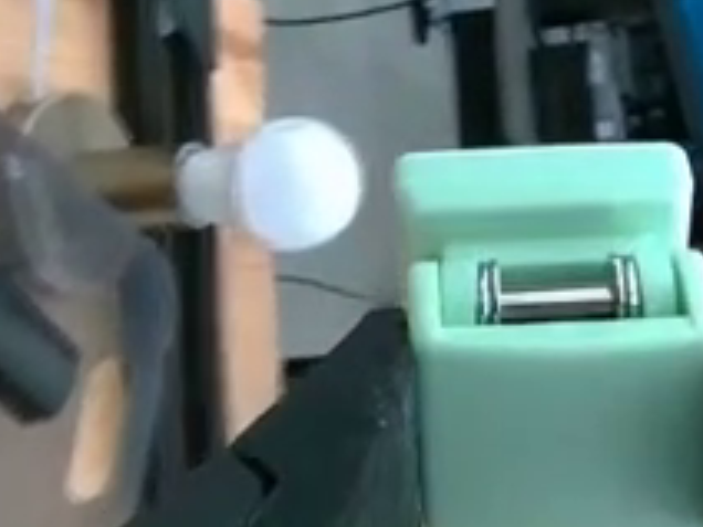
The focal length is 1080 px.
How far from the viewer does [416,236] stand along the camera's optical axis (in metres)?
0.10

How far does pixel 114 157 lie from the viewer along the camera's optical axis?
1.620ft

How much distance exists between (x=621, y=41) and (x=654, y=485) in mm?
868

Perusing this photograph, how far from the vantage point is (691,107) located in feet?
3.07

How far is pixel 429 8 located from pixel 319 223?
1.753 feet

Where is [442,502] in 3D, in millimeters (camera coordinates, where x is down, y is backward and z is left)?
(22, -100, -9)

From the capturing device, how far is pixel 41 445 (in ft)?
1.47

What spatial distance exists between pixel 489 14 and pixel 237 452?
2.763 ft

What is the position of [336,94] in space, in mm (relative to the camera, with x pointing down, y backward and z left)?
(-490, -3094, 40)

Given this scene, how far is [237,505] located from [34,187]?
37.6cm

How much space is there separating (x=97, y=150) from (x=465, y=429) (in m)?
0.44

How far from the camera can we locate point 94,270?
472 mm

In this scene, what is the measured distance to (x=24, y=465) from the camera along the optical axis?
0.45 m

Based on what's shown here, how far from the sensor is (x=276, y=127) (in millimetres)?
466

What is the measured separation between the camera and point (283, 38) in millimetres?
2796

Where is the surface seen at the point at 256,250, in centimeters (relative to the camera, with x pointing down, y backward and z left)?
(-1.0, -70.3, 5.9)

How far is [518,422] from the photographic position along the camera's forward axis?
0.317 feet

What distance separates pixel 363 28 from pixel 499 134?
253.6 centimetres
